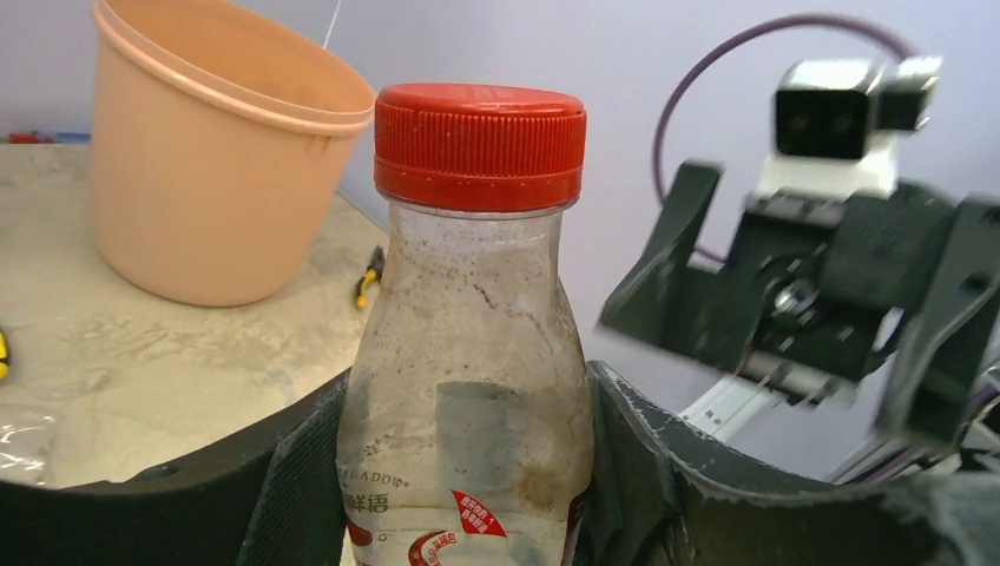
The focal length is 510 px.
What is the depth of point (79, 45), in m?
0.585
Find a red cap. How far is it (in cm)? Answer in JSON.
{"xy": [477, 142], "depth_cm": 8.2}
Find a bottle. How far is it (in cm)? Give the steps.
Pixel: (467, 433)
Opposite edges: (367, 324), (574, 324)
Span in pixels = 574 - 367 = 207 px
True span ~ 4.4 cm
Depth = focal length * true span / span in pixels = 510 * 4.4 / 207 = 10.8 cm
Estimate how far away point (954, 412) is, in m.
0.178
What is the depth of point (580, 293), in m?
0.772
